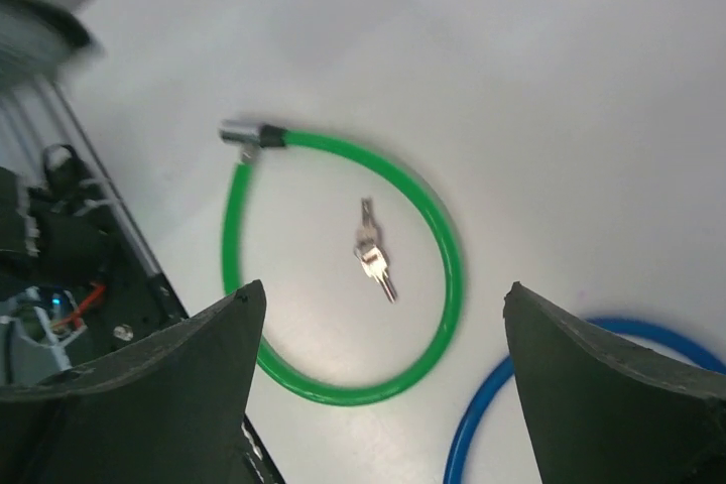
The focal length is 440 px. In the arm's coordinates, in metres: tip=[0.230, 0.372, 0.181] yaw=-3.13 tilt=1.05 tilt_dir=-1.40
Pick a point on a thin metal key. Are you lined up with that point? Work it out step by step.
Thin metal key: at (368, 252)
Going straight down, the gripper lands at: (450, 297)
Gap right in the image ≈ -0.064 m
Gap up in the image ≈ 0.035 m
Image right, in the arm's axes = (cos(yaw), sin(yaw)) = (cos(-3.13), sin(-3.13)) = (-1.000, -0.012)
Image up, in the arm's axes = (-sin(yaw), cos(yaw)) = (0.012, -1.000)
Move = gap right · image right + gap up · image up = -0.064 · (-1.000, -0.012) + 0.035 · (0.012, -1.000) = (0.064, -0.034) m
Target = tip + move = (0.230, 0.372) + (0.064, -0.034) = (0.294, 0.338) m
Distance to move = √(0.064² + (-0.034)²) = 0.072 m
Lined up (within 0.02 m)? 0.072 ≥ 0.02, so no
